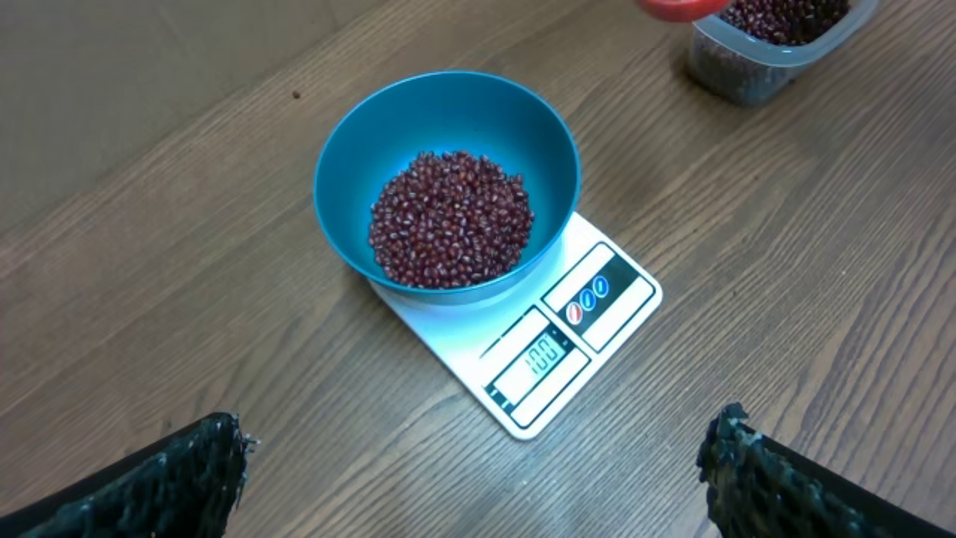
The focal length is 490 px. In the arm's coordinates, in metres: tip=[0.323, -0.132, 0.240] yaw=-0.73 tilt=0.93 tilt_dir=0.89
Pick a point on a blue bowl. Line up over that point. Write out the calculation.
Blue bowl: at (445, 111)
Spot straight below the gripper: (502, 493)
Offset right in the image ≈ -0.036 m
Offset up in the image ≈ 0.255 m
Image right, in the arm's axes = (cos(yaw), sin(yaw)) = (cos(-0.73), sin(-0.73)) = (0.745, -0.667)
Image up, in the arm's axes = (-sin(yaw), cos(yaw)) = (0.667, 0.745)
Move = offset right * image right + offset up * image up = -0.036 * (0.745, -0.667) + 0.255 * (0.667, 0.745) = (0.143, 0.214) m
Goal = tip + move = (0.323, -0.132) + (0.143, 0.214) = (0.466, 0.082) m
Length of the move = sqrt(0.143^2 + 0.214^2) = 0.257 m
Lined up before the move (within 0.02 m)? 0.257 >= 0.02, so no
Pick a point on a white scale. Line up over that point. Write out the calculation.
White scale: at (523, 342)
Spot straight below the gripper: (502, 493)
Offset right in the image ≈ 0.016 m
Offset up in the image ≈ 0.095 m
Image right, in the arm's axes = (cos(yaw), sin(yaw)) = (cos(-0.73), sin(-0.73)) = (0.745, -0.667)
Image up, in the arm's axes = (-sin(yaw), cos(yaw)) = (0.667, 0.745)
Move = offset right * image right + offset up * image up = 0.016 * (0.745, -0.667) + 0.095 * (0.667, 0.745) = (0.075, 0.060) m
Goal = tip + move = (0.323, -0.132) + (0.075, 0.060) = (0.398, -0.072) m
Length of the move = sqrt(0.075^2 + 0.060^2) = 0.096 m
Lined up before the move (within 0.02 m)? 0.096 >= 0.02, so no
